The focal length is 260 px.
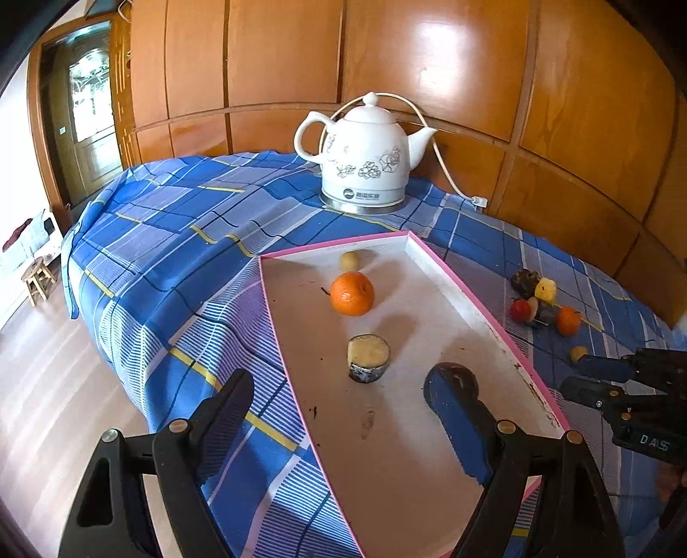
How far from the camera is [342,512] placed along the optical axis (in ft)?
0.359

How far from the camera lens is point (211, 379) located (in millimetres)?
179

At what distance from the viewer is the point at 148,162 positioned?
899mm

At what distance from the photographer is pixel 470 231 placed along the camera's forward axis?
39.4 centimetres

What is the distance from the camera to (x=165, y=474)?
0.154ft

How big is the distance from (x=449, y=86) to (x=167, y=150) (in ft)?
3.475

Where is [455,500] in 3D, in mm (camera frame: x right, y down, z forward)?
(80, 141, 132)

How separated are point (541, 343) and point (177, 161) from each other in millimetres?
963

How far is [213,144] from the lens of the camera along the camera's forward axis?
0.693 m

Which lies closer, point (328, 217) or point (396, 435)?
point (396, 435)

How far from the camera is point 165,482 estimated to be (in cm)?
4.4

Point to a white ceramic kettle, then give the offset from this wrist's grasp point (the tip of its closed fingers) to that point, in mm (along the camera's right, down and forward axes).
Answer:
(365, 172), offset (36, -222, 227)

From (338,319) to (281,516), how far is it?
0.179 metres

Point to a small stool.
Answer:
(37, 279)

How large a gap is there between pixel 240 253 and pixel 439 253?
0.260 m

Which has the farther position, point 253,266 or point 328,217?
point 328,217

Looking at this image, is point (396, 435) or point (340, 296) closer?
point (396, 435)

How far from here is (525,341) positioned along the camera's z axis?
0.799 ft

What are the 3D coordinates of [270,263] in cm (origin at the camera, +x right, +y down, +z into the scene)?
(-7.5, -3.8, 27.0)
